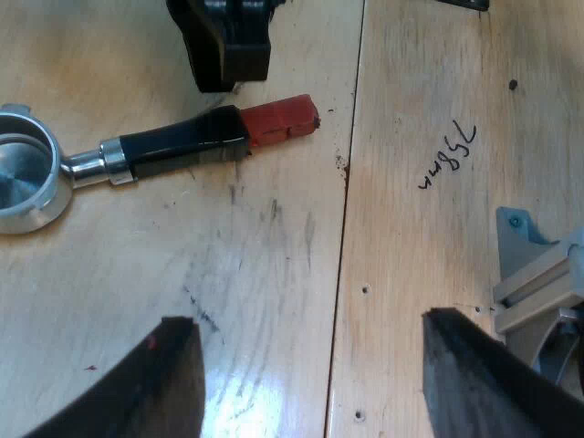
**Question:** What's the z-distance of the partly cut-off holder at x=173, y=148 from the camera? In centimeters, please.
**Answer:** 31.6 centimeters

**Question:** What distance is there between the spot at x=443, y=46 and the partly cut-off holder at x=173, y=148? In centimeters, please.
**Answer:** 22.5 centimeters

**Question:** In this picture, how far from the camera is the spot at x=564, y=311? In centimeters, please.
**Answer:** 27.4 centimeters

**Question:** For my depth test, please say which of the spot at x=278, y=336 and the spot at x=443, y=46 is the farther object.
**Answer:** the spot at x=443, y=46

**Question:** What's the camera's distance to the spot at x=368, y=271? In centimeters, please.
**Answer:** 32.9 centimeters

